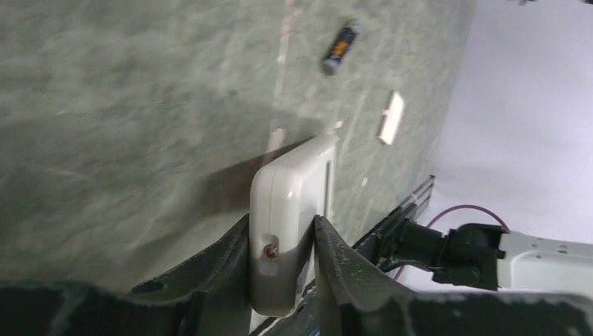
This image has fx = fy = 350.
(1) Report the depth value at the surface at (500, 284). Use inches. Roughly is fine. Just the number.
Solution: 17
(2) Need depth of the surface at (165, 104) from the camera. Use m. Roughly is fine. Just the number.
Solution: 0.13
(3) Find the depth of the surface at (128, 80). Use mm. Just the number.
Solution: 111
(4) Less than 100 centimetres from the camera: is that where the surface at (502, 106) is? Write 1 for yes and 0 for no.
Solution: 1
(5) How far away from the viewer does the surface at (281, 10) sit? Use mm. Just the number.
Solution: 167
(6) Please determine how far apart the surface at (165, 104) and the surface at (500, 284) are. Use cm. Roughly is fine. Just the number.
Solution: 47
